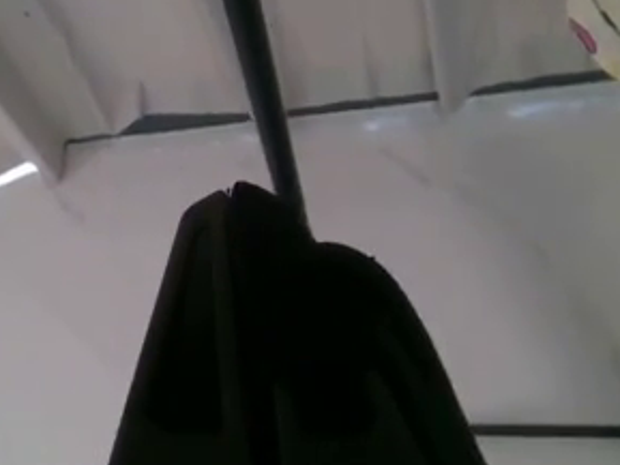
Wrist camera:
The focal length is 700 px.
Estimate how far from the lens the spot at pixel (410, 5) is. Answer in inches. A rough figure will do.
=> 53 in
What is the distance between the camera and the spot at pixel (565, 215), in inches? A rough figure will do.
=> 54 in
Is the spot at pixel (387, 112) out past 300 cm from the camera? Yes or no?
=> No
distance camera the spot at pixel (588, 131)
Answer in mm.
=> 1457 mm
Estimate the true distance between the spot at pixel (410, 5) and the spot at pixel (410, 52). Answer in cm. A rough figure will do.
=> 12 cm
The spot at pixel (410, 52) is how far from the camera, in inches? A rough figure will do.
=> 57 in
